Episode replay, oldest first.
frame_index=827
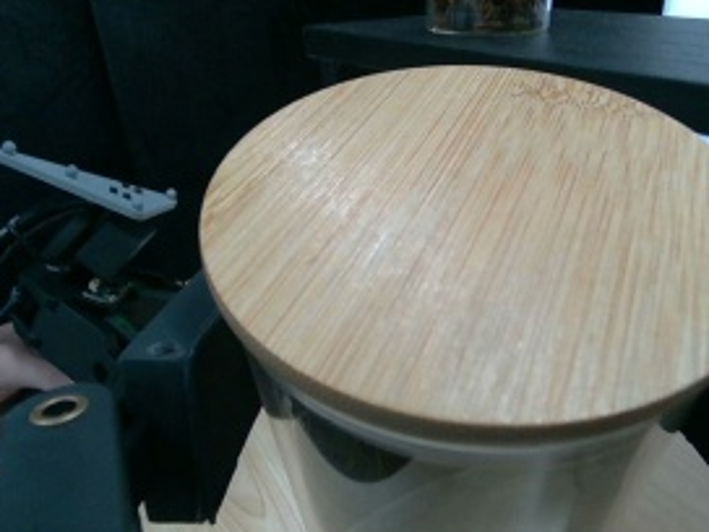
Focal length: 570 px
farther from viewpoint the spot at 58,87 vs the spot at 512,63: the spot at 58,87
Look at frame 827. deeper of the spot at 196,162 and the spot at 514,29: the spot at 196,162
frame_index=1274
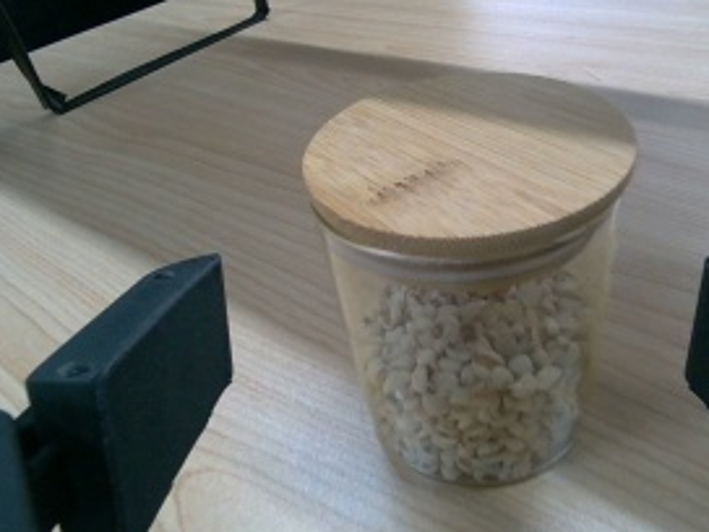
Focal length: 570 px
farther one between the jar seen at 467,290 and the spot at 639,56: the spot at 639,56
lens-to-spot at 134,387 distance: 2.8 inches
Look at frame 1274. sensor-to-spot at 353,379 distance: 7.0 inches
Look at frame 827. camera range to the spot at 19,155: 11.3 inches
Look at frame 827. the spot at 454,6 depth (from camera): 10.6 inches
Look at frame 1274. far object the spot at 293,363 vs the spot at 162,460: the spot at 293,363
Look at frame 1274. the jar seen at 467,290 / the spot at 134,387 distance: 2.2 inches
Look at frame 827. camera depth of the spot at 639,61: 7.6 inches
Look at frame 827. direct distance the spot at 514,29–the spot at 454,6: 1.2 inches
